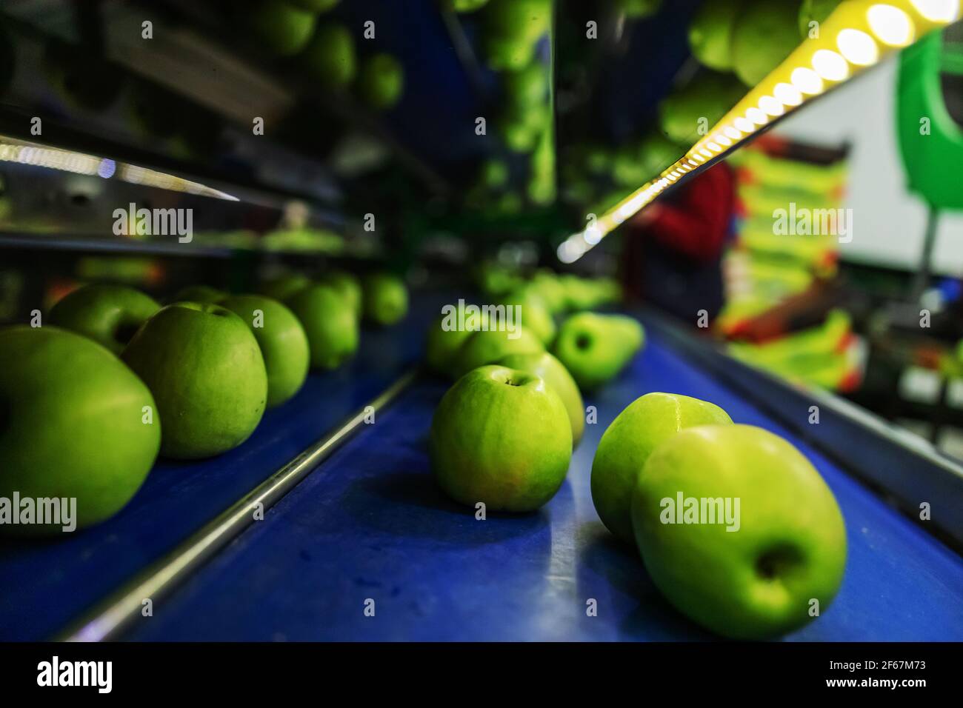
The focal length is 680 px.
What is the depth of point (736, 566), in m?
0.220
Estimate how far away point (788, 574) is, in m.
0.223
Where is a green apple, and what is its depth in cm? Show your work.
Position in the image: (751, 535)
Edges: (658, 446), (821, 612)
Apparent size = √((821 − 658)² + (612 − 446)²) = 233 px
Real size ≈ 7.6 cm
Distance = focal length × real size / apparent size = 680 × 7.6 / 233 = 22.2 cm
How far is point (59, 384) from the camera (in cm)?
23.9
